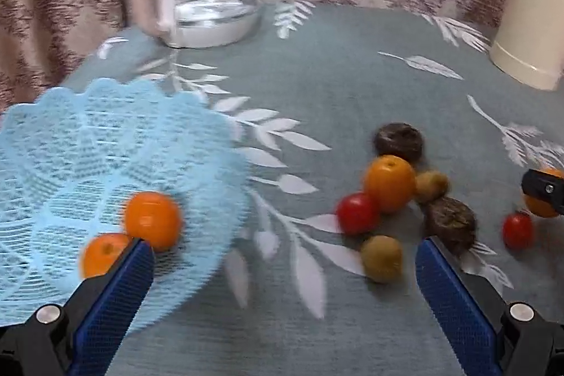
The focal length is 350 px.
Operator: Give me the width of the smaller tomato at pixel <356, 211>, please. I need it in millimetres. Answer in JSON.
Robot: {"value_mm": 27}
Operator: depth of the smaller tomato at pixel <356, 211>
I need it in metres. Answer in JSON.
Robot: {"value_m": 0.21}
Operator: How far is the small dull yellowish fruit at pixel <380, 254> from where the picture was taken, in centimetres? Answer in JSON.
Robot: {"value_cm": 19}
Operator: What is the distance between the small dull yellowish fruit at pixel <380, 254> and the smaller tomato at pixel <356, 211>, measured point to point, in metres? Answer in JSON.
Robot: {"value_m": 0.03}
